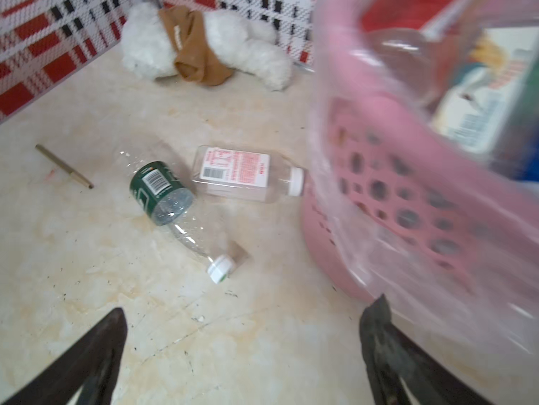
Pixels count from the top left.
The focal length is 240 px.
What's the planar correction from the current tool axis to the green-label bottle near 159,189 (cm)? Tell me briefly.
Move 10.2 cm left and 4.8 cm down.
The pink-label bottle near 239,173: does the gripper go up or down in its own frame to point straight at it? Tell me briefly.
You'd move down.
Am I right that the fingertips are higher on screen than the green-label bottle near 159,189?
No.
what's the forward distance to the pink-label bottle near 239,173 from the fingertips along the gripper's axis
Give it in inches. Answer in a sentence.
Along where the gripper points, the separation between its tips and the pink-label bottle near 239,173 is 9.5 in.
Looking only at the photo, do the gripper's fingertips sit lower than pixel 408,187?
Yes.
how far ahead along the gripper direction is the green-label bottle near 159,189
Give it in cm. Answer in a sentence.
The forward distance from the fingertips along the gripper's axis to the green-label bottle near 159,189 is 20.6 cm.
